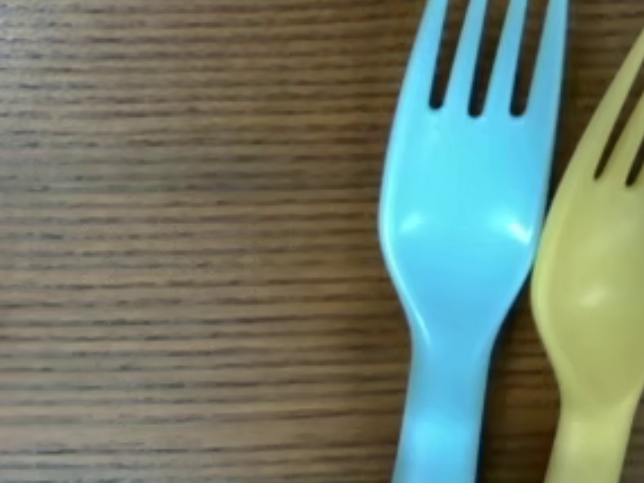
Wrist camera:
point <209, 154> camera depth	11.6 cm
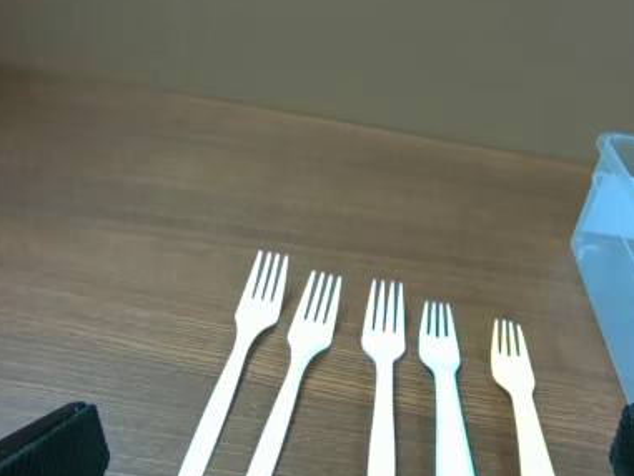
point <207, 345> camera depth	32.8 cm
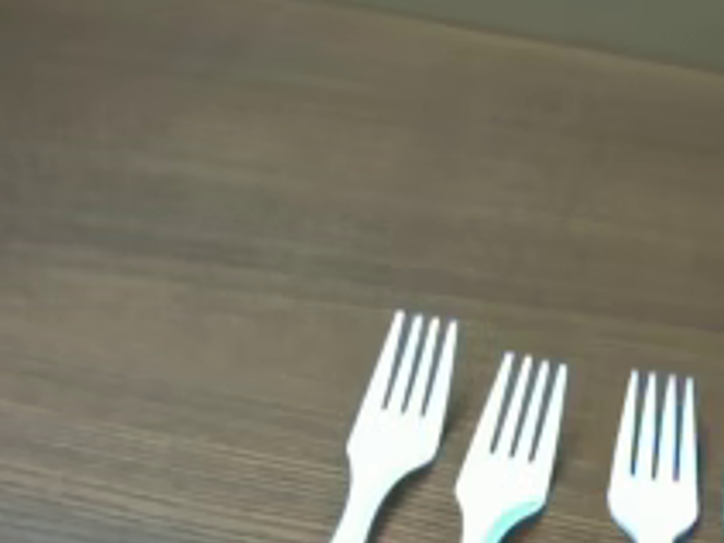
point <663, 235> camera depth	45.6 cm
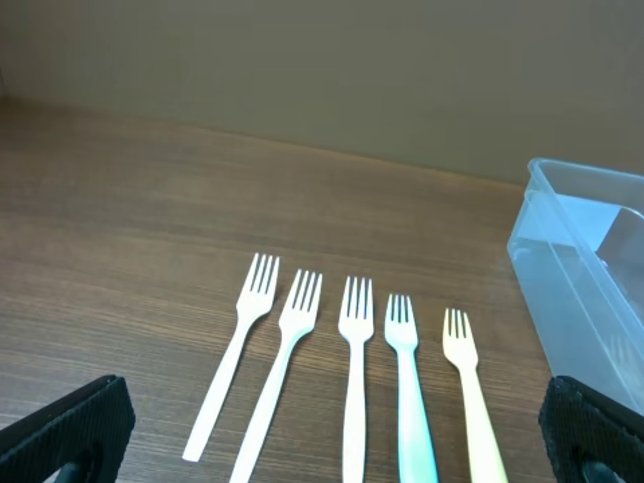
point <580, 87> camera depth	52.6 cm
